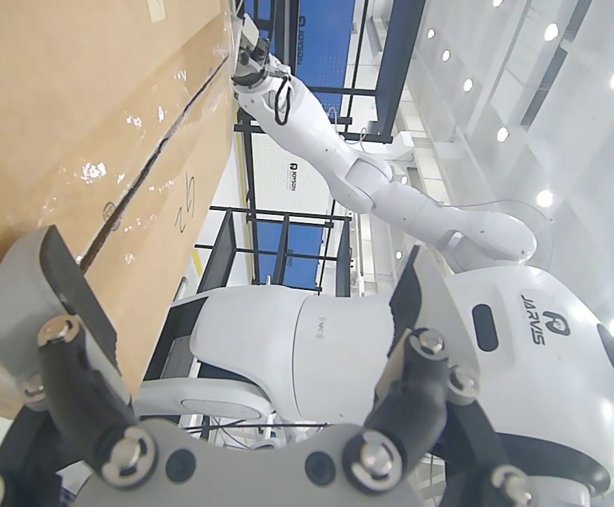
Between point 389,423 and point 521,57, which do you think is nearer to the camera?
point 389,423

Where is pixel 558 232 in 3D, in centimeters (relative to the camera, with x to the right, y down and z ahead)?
(300.9, -25.9, 429.6)

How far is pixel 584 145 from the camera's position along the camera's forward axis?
3860mm

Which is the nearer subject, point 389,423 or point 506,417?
point 389,423

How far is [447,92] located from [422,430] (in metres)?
6.325

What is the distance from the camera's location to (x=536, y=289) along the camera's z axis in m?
0.487

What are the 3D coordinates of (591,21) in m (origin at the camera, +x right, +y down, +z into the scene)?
(3.029, -2.439, 3.524)

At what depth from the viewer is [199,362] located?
598mm

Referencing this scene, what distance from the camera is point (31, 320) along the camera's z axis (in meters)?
0.069

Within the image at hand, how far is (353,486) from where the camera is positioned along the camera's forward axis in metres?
0.057

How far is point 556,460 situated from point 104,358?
19.72 inches

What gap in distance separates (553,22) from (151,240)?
534.5 cm

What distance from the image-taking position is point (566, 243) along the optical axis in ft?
13.821

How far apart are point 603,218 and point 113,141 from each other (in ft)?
16.119

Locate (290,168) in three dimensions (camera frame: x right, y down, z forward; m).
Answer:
(-0.165, -0.884, 3.406)

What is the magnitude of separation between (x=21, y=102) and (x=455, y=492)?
14.8cm

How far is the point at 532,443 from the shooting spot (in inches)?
15.78

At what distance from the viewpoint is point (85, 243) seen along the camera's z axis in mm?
115

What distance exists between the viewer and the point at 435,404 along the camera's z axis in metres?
0.073

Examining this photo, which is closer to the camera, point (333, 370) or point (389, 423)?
point (389, 423)

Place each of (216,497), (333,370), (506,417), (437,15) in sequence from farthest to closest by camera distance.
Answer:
(437,15) → (333,370) → (506,417) → (216,497)

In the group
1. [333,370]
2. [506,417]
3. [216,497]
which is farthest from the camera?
[333,370]

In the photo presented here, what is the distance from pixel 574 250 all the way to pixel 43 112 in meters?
5.136
